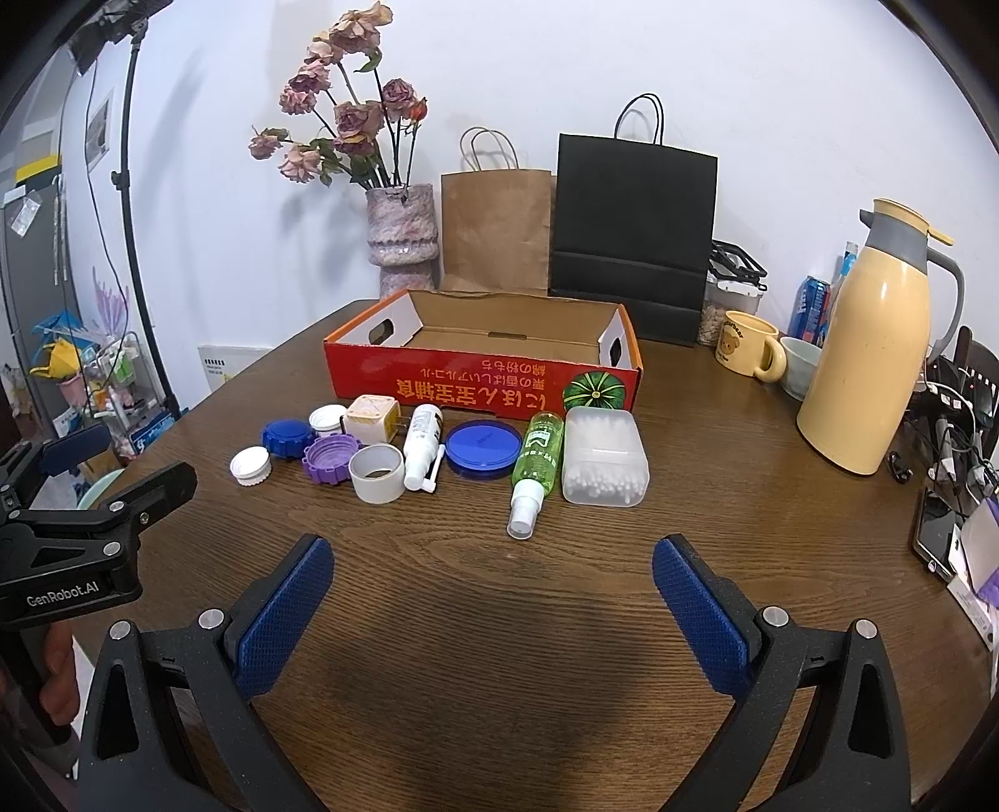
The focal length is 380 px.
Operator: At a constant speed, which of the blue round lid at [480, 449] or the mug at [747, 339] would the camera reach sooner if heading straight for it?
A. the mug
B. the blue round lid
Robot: B. the blue round lid
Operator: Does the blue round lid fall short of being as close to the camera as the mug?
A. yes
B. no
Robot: B. no
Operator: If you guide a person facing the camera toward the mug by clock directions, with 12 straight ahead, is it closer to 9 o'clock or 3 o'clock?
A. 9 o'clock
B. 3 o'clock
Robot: A. 9 o'clock
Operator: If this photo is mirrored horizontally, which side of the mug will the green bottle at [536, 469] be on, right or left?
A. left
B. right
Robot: B. right
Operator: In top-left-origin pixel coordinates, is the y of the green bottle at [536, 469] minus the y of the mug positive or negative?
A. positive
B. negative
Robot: A. positive
